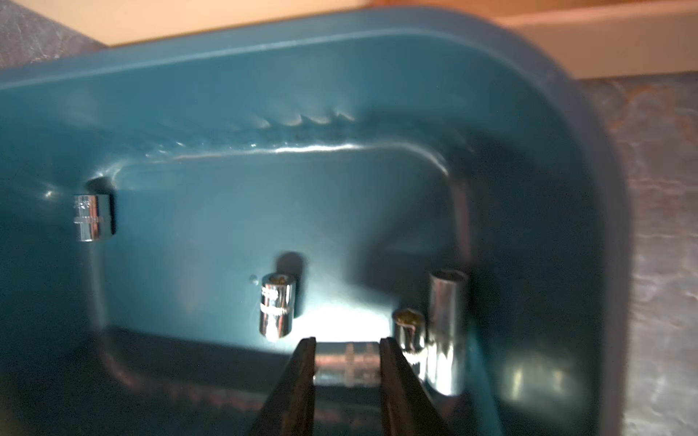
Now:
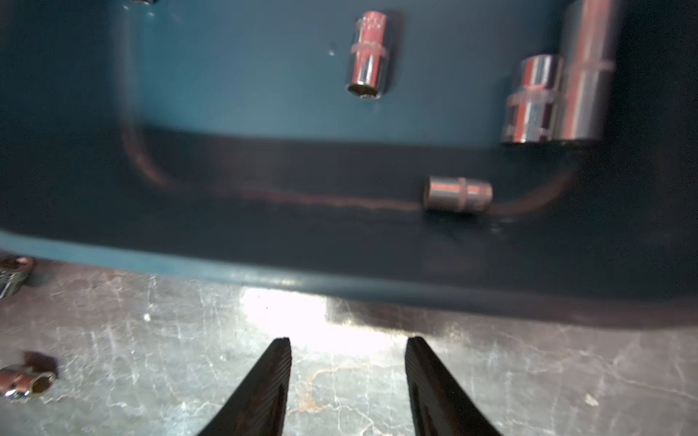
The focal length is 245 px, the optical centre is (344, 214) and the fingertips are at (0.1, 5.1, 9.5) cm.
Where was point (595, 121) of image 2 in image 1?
[456, 382]
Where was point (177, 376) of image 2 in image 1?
out of view
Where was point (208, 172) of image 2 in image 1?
[162, 368]
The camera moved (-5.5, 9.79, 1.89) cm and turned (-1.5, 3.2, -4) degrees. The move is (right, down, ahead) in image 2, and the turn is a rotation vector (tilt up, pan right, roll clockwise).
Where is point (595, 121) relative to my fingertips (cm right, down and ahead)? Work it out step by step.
In image 1: (456, 382)
Lens distortion: small
Without the rotation = (456, 382) rotated by (1.5, -3.2, 4) degrees = (427, 376)
Disparity in y = 376 − 121 = 255 px
Pixels from centre = 376 − 214 = 162 px
Depth = (focal length × move down − pixels from centre × move ahead) / disparity = (245 × 9.79 − 162 × 1.89) / 255 = (2398.55 − 306.18) / 255 = 2092.37 / 255 = 8.2 cm
Right of the camera ≈ 8.4 cm
Down from the camera ≈ -2.9 cm
From the fingertips = (right, down, depth) − fingertips = (8.4, -2.9, 8.2) − (0.1, 5.1, 9.5) = (8.3, -8.0, -1.3) cm
Is that point where the fingertips would close? no
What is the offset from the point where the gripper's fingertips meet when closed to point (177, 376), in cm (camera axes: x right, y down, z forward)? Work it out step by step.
In image 1: out of view, so can't triangulate
Depth by eye ≈ 14.8 cm
Right of the camera ≈ -10.1 cm
Down from the camera ≈ 9.2 cm
From the fingertips = (right, down, depth) − fingertips = (-10.1, 9.2, 14.8) − (0.1, 5.1, 9.5) = (-10.2, 4.1, 5.3) cm
Is that point where the fingertips would close? no
